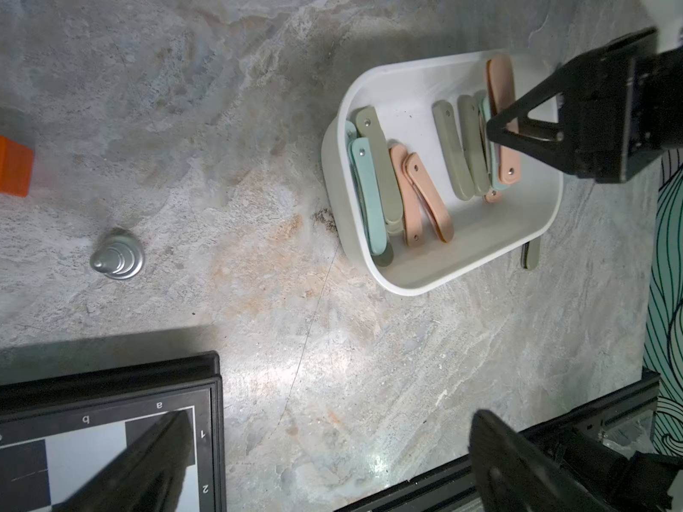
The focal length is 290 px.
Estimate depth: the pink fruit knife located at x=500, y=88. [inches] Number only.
10.1

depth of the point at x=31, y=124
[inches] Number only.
6.8

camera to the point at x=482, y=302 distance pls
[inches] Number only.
14.3

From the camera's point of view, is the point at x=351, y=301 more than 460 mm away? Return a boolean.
false

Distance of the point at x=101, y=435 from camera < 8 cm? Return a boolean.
false

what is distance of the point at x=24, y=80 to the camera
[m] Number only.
0.170

